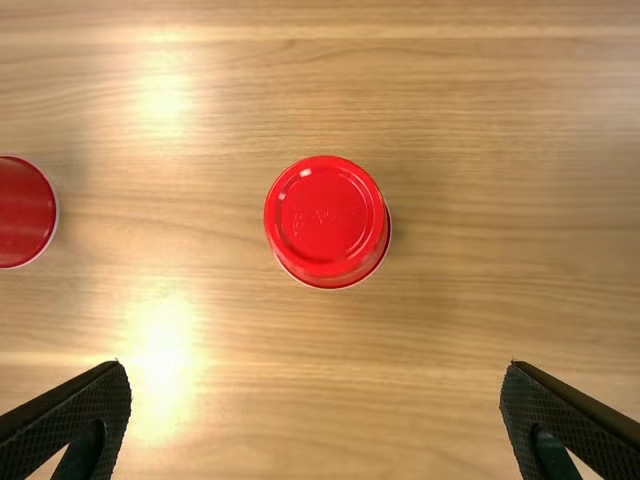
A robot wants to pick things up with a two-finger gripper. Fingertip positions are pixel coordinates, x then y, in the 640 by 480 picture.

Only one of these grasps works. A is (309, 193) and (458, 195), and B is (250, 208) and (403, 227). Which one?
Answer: B

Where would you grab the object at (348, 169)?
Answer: [[259, 250], [393, 192]]

